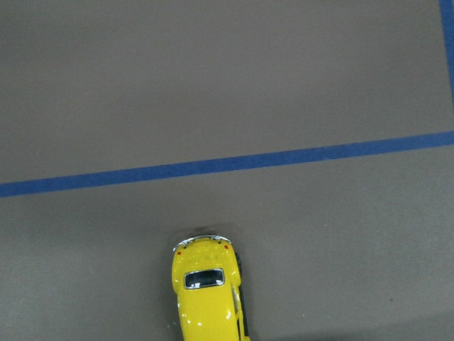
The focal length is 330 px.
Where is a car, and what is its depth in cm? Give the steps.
Position in the image: (205, 299)
Opposite edges: (177, 295), (241, 286)
Size in pixels = sqrt((241 - 177)^2 + (295 - 286)^2) = 65 px
Real size ≈ 4.2 cm
Distance = focal length * real size / size in pixels = 330 * 4.2 / 65 = 21.3 cm
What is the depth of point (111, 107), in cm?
24.1
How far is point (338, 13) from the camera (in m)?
0.239
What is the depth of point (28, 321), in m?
0.241
